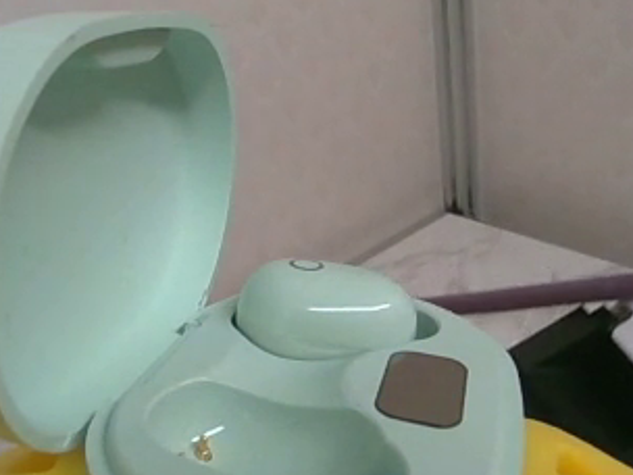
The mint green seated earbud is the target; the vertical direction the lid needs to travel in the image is down.
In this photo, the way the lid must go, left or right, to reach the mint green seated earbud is right.
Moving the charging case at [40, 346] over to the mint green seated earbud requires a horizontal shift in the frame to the right.
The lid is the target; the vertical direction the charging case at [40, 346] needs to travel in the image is up.
